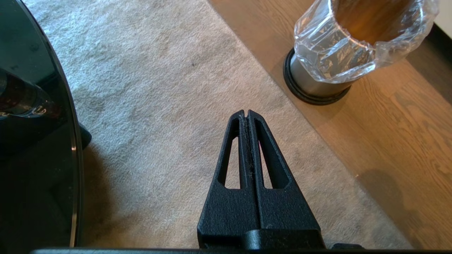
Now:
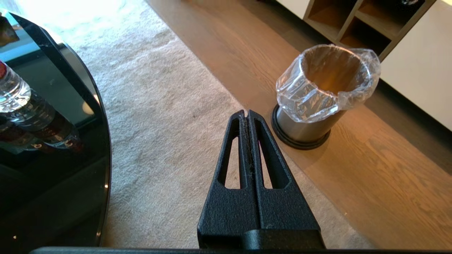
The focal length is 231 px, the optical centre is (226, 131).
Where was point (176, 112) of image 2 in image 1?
[172, 59]
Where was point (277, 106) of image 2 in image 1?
[292, 51]
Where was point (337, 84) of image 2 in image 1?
[372, 26]
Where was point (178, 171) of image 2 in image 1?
[177, 129]
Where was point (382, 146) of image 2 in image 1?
[409, 101]
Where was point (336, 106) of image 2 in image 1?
[373, 63]
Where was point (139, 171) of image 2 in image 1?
[134, 129]
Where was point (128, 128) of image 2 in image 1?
[117, 79]
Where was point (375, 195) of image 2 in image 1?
[392, 156]
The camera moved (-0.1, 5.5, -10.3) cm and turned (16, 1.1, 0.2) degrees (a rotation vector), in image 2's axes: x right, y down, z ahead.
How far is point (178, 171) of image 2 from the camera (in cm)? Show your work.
In image 1: (177, 129)
Lens distortion: small
With the camera's turn undone = (177, 129) rotated by (-16, -1.1, -0.2) degrees = (170, 195)
Parallax in y = 195 - 171 = 24 px
Pixels from centre = 195 - 131 = 64 px
Depth = (focal length * move down - pixels from centre * move ahead) / parallax = (231 * 5.5 - 64 * (-10.3)) / 24 = (1270.5 - (-659.2)) / 24 = 1929.7 / 24 = 80.4 cm
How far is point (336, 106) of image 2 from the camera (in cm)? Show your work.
In image 1: (373, 63)
Lens distortion: small
With the camera's turn undone = (373, 63) rotated by (-16, -1.1, -0.2) degrees = (361, 129)
Parallax in x = 361 - 336 = 25 px
Pixels from centre = 361 - 226 = 135 px
Depth = (focal length * move right - pixels from centre * move ahead) / parallax = (231 * (-0.1) - 135 * (-10.3)) / 25 = (-23.1 - (-1390.5)) / 25 = 1367.4 / 25 = 54.7 cm
